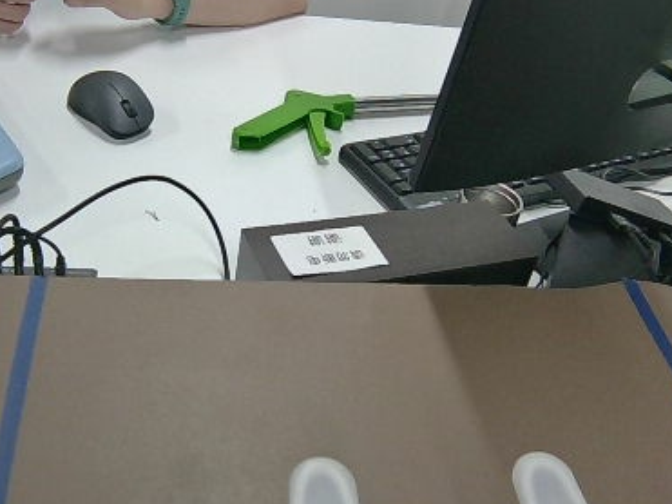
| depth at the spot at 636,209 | 0.787 m |
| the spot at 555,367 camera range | 0.525 m |
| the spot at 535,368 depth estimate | 0.522 m |
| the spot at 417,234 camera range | 0.673 m |
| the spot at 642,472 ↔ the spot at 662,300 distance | 0.160 m |
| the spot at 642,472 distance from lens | 0.472 m |
